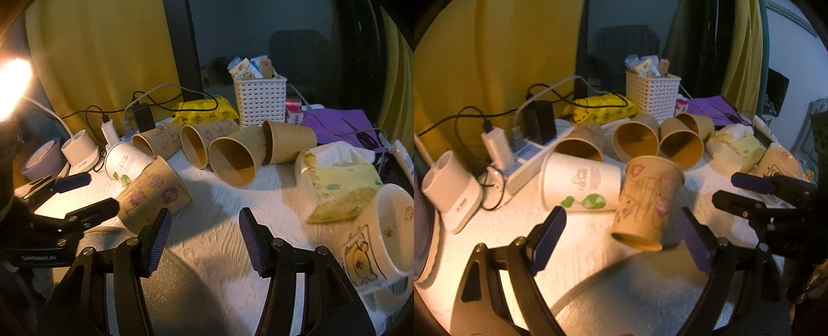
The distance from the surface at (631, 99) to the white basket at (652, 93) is 0.065 m.
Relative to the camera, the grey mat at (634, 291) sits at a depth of 0.118 m.
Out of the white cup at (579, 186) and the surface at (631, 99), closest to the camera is the white cup at (579, 186).
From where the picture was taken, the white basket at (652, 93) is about 0.294 m away.
